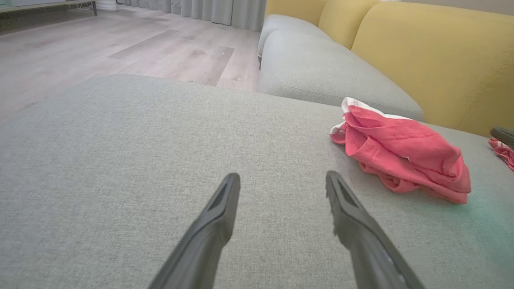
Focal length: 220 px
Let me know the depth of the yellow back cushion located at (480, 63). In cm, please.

63.8 cm.

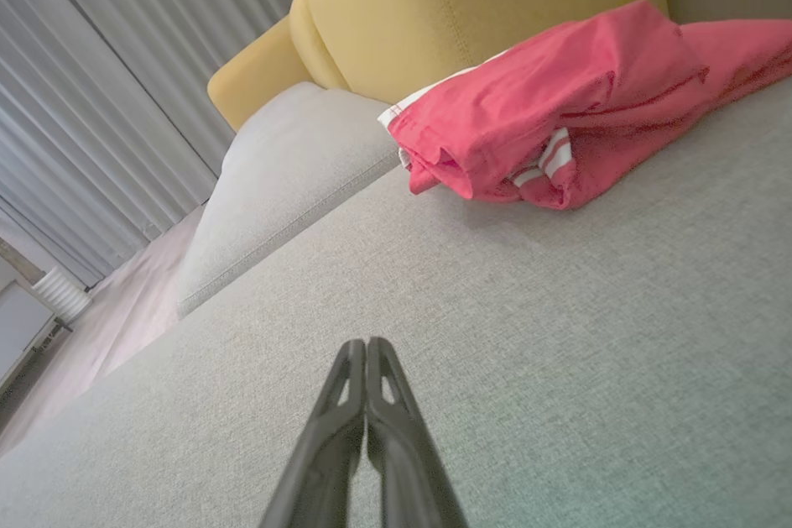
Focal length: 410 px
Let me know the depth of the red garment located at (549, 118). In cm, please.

19.9 cm.

